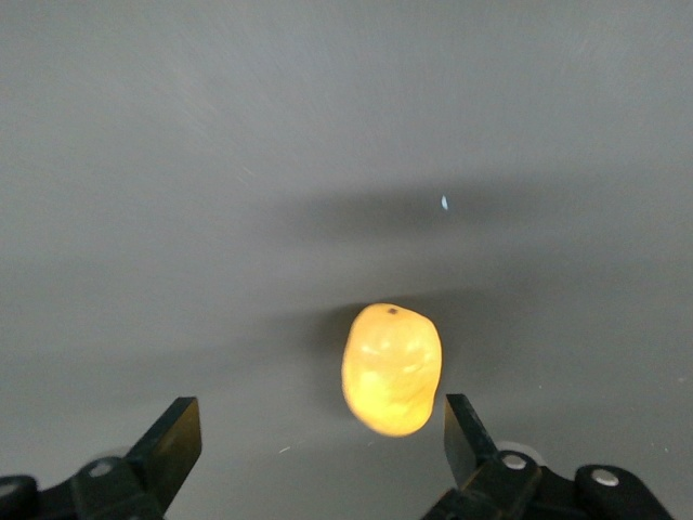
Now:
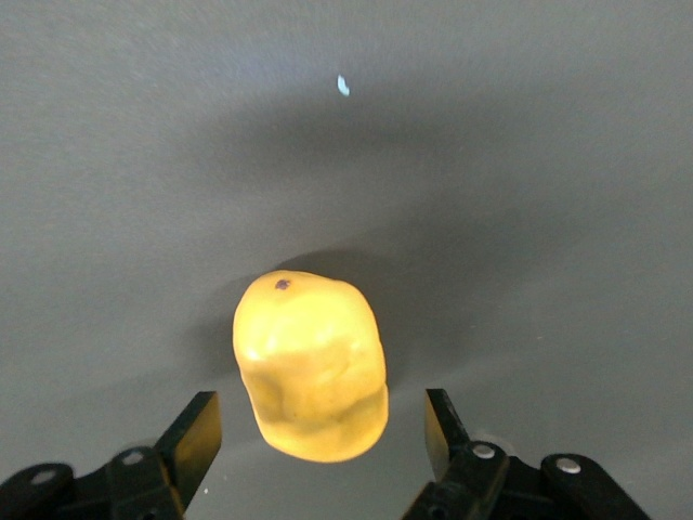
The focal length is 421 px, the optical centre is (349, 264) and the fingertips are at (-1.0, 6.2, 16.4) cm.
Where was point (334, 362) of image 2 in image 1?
[415, 361]
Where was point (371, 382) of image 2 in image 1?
[432, 379]
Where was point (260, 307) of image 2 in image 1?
[376, 322]
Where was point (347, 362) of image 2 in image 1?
[422, 363]
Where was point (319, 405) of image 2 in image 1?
[400, 386]
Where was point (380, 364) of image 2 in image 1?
[438, 370]
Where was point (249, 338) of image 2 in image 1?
[368, 339]
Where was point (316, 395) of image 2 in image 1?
[400, 380]
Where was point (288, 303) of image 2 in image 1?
[395, 323]
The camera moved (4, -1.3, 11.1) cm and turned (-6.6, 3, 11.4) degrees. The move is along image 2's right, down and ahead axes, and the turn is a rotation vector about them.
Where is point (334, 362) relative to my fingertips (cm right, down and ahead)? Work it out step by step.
In image 1: (415, 361)
Lens distortion: small
Without the rotation = (415, 361) rotated by (6.6, -3, -11.4) degrees = (404, 298)
Shift in x = 404 - 334 = 70 px
Pixels from centre = 404 - 349 = 55 px
Depth = (focal length * move right - pixels from centre * move ahead) / shift = (421 * 4 - 55 * 11.1) / 70 = (1684 - 610.5) / 70 = 1073.5 / 70 = 15.3 cm
Right of the camera = (x - centre x) * depth / focal length = (334 - 349) * 15.3 / 421 = -0.5 cm
Down from the camera = (y - centre y) * depth / focal length = (362 - 264) * 15.3 / 421 = 3.6 cm
From the fingertips = (right, down, depth) - fingertips = (-0.5, 3.6, 15.3) - (-1.0, 6.2, 16.4) = (0.5, -2.6, -1.1) cm
Between the fingers? no
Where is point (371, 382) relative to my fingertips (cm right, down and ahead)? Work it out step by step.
In image 1: (432, 379)
Lens distortion: small
Without the rotation = (432, 379) rotated by (6.6, -3, -11.4) degrees = (424, 312)
Shift in y = 312 - 382 = -70 px
Pixels from centre = 312 - 264 = 48 px
Depth = (focal length * move down - pixels from centre * move ahead) / shift = (421 * (-1.3) - 48 * 11.1) / (-70) = (-547.3 - 532.8) / (-70) = -1080.1 / (-70) = 15.4 cm
Right of the camera = (x - centre x) * depth / focal length = (371 - 349) * 15.4 / 421 = 0.8 cm
Down from the camera = (y - centre y) * depth / focal length = (382 - 264) * 15.4 / 421 = 4.3 cm
From the fingertips = (right, down, depth) - fingertips = (0.8, 4.3, 15.4) - (-1.0, 6.2, 16.4) = (1.8, -1.9, -1.0) cm
Between the fingers? no
